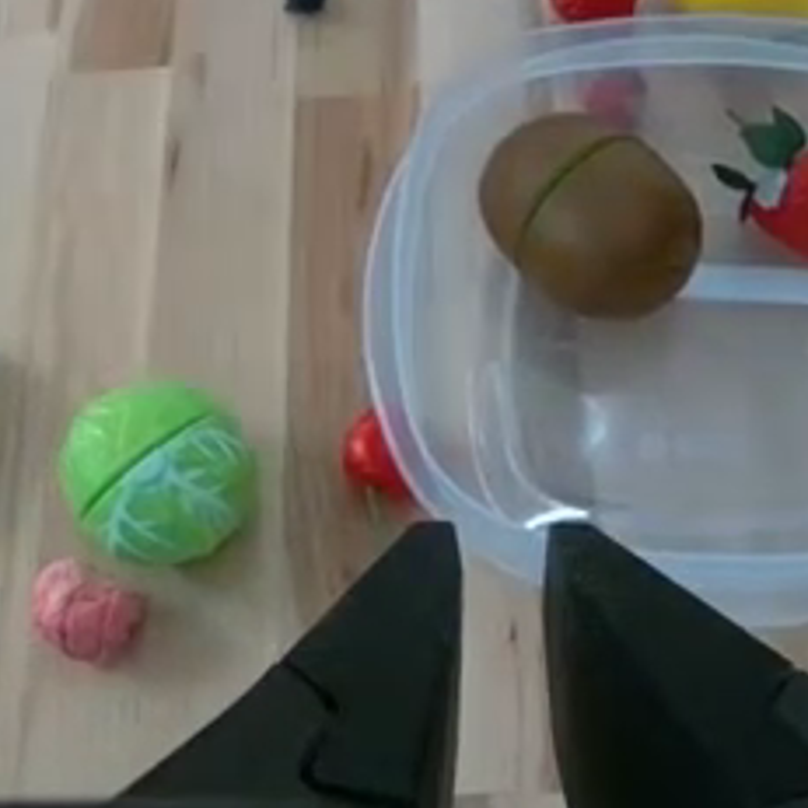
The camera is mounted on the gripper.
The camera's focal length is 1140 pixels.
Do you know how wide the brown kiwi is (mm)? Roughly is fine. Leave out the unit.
68
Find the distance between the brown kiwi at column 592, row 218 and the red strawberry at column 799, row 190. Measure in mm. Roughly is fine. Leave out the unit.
65
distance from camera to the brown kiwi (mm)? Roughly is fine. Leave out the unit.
314
